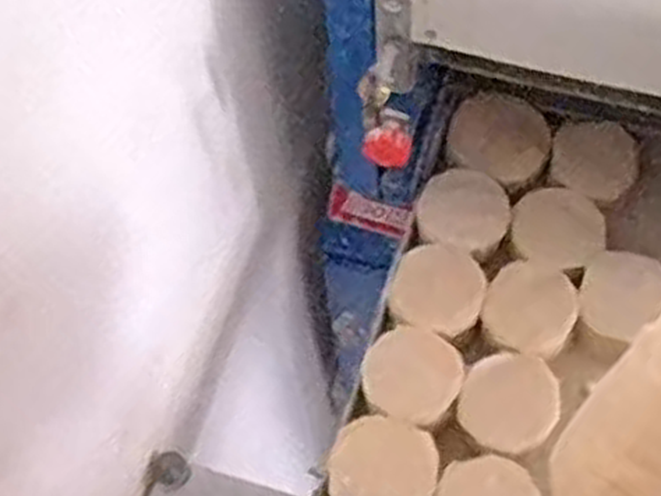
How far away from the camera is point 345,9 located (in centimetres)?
65.8

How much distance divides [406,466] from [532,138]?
12.38 inches

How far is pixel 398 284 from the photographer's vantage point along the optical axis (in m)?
0.820

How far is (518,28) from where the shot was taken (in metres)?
0.614

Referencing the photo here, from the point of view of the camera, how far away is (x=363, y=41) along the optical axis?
674 mm

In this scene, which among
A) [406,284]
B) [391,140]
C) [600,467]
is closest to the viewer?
[600,467]

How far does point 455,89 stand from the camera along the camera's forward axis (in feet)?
2.826

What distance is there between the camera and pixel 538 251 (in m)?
0.818

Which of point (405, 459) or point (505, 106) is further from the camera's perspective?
point (505, 106)

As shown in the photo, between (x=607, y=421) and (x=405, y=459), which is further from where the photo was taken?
(x=405, y=459)

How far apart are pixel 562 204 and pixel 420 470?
0.831ft

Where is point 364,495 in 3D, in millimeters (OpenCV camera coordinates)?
(26, 184, 738)

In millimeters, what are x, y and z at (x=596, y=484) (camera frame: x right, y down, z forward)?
(114, 101, 417)

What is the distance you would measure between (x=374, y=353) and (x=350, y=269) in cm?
23.0

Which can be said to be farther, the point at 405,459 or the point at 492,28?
the point at 405,459

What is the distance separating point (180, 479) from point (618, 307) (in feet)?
1.188

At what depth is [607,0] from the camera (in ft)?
1.922

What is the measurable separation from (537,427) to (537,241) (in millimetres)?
158

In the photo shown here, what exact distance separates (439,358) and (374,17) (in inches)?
10.99

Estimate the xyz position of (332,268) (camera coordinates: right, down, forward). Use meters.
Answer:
(0.003, 0.020, 1.006)

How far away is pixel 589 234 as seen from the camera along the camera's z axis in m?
0.811

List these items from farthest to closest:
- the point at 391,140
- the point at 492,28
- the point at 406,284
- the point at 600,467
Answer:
the point at 406,284, the point at 391,140, the point at 492,28, the point at 600,467

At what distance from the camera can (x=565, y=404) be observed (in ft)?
2.563
